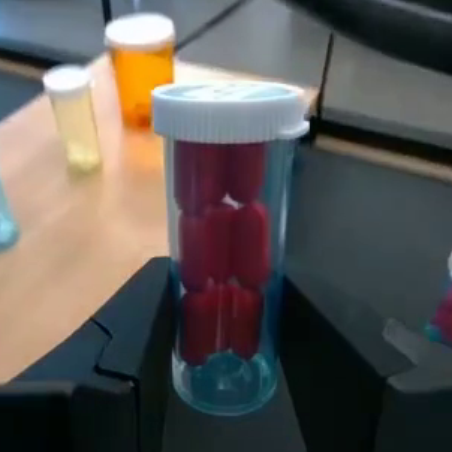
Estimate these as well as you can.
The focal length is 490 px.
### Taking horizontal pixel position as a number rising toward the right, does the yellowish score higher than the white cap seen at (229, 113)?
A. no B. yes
A.

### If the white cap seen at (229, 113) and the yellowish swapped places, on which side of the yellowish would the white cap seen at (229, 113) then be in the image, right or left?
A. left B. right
A.

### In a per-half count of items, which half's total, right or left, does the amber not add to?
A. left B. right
B.

